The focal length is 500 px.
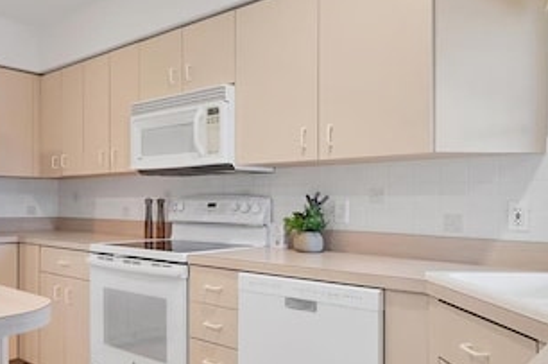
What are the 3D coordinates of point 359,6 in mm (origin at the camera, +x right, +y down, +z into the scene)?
(339, -715, 2127)

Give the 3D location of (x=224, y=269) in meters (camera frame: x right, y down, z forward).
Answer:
(-0.22, 0.38, 2.15)

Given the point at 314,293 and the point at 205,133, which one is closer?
the point at 314,293

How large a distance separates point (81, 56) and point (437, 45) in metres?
2.43

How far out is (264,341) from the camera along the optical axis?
198 cm

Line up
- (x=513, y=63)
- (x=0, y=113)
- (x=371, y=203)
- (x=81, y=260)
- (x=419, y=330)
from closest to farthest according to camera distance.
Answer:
(x=419, y=330) < (x=513, y=63) < (x=371, y=203) < (x=81, y=260) < (x=0, y=113)

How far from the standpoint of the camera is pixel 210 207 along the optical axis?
287cm

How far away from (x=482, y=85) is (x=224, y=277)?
127 centimetres

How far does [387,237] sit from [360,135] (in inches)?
21.1

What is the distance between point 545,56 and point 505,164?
42 cm

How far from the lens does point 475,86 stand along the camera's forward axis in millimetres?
1976

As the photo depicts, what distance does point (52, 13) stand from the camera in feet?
11.4

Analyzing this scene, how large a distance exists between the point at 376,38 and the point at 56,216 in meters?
3.13

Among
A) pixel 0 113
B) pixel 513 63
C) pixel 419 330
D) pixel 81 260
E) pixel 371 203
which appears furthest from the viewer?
pixel 0 113

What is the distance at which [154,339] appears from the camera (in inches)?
93.2

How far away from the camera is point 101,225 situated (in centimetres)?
370

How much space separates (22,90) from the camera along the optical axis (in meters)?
3.65

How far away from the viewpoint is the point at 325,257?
223cm

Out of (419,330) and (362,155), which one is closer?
(419,330)

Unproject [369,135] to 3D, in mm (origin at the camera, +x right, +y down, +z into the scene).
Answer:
(381, -185, 2088)

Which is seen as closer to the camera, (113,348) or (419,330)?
(419,330)

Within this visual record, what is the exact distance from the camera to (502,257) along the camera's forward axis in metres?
2.06

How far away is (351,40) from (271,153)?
609 mm
